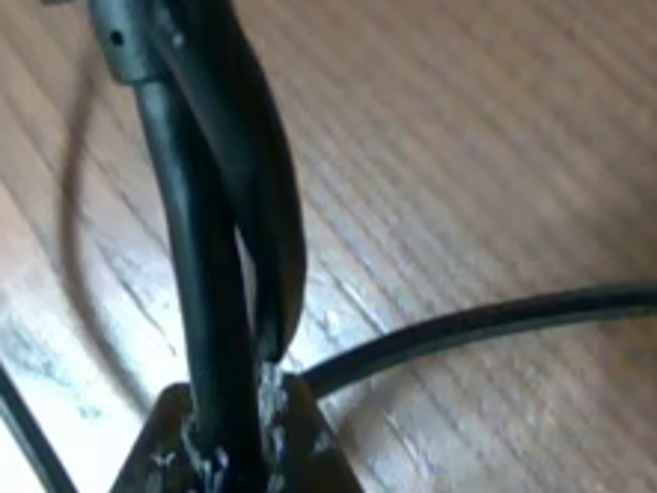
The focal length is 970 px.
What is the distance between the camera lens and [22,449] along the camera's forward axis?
0.190 metres

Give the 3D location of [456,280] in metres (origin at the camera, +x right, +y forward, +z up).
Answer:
(0.021, 0.168, -0.005)

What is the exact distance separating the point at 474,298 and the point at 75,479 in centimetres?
8.3

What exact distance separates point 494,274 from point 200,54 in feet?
0.312

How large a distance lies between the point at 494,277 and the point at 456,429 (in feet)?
0.084

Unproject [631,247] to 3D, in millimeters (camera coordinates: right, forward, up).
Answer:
(47, 161, 0)

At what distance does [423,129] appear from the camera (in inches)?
6.72

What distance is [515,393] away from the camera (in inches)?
6.49

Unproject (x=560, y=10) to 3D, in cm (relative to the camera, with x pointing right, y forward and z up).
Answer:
(3.9, 16.5, 4.0)

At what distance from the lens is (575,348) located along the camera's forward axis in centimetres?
16.3

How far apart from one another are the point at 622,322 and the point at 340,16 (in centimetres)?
7.1

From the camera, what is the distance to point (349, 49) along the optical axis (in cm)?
17.5

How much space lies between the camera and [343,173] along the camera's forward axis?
0.174 meters

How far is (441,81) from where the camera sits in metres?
0.170

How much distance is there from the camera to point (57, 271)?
0.190m

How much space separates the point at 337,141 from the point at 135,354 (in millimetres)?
56

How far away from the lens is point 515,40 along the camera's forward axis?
167 millimetres

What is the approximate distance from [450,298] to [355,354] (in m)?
0.019
